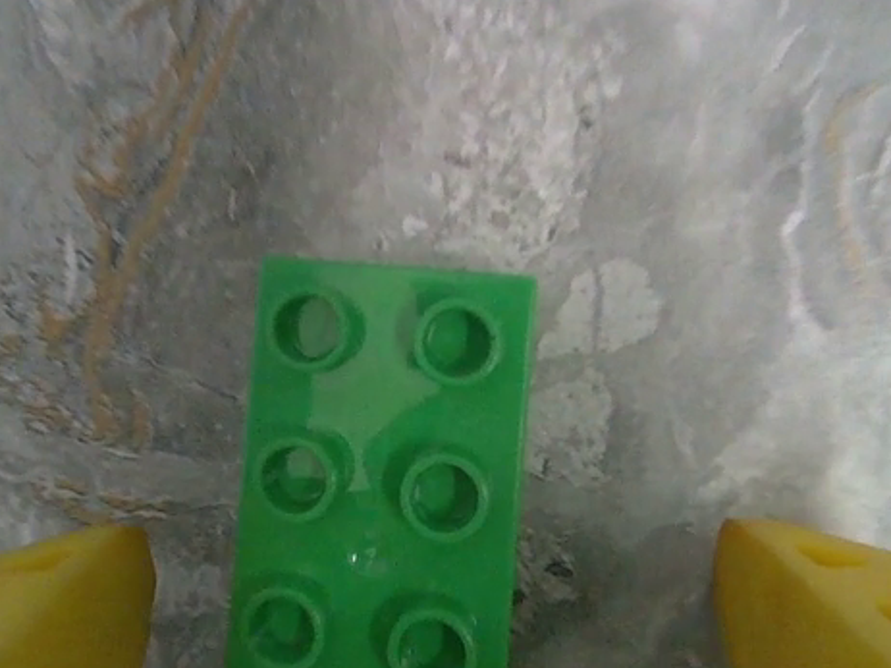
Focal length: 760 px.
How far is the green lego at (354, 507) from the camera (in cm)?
8.3
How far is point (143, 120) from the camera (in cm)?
11.0
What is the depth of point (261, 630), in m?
0.08
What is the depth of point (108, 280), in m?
0.11
